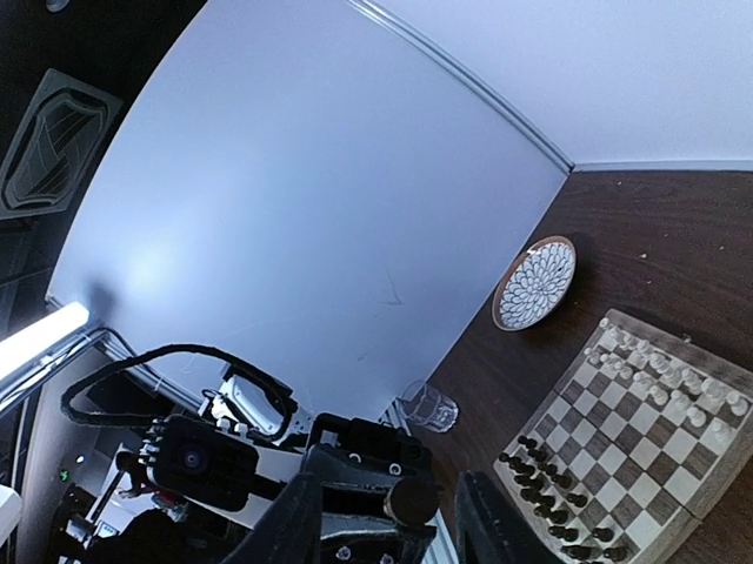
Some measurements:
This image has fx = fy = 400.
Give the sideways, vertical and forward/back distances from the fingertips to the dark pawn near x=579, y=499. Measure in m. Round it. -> Right: 0.22 m; down: 0.28 m; forward: 0.17 m
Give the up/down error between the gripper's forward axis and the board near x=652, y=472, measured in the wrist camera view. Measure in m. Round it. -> Down: 0.22 m
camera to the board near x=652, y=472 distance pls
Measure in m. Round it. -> Roughly 0.31 m
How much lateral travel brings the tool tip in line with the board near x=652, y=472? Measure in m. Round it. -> Right: 0.27 m
